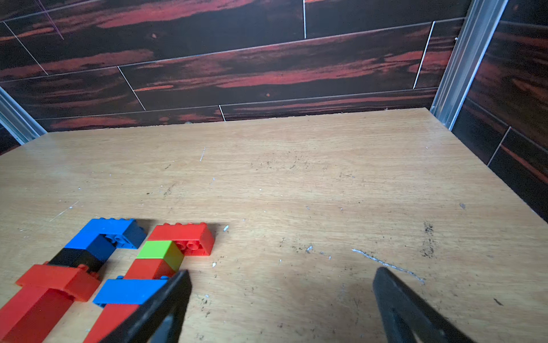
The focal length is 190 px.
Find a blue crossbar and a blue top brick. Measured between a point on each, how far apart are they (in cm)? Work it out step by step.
Blue crossbar: at (127, 291), depth ≈ 17.3 cm
Blue top brick: at (103, 227), depth ≈ 23.7 cm
Gap in the image plane ≈ 8.7 cm
Depth gap = 23.7 − 17.3 = 6.4 cm
Straight-line distance = √(gap in the image plane² + depth gap²) = √(8.7² + 6.4²) = 10.8 cm
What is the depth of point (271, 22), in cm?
36.6
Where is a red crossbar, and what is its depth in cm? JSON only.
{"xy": [56, 280], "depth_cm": 19.1}
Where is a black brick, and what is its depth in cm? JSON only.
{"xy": [74, 256], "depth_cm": 21.0}
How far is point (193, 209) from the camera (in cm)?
28.0
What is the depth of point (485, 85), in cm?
31.6
